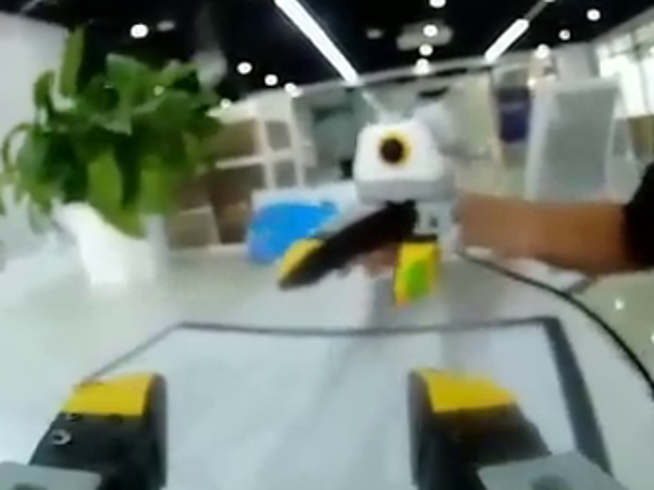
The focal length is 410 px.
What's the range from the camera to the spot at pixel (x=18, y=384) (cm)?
About 25 cm
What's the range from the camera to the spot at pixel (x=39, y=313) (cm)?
About 42 cm
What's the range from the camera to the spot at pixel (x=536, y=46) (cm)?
About 468 cm
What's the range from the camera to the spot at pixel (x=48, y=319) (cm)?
About 40 cm
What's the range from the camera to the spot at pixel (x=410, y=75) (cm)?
About 502 cm
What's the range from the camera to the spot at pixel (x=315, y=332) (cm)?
About 33 cm
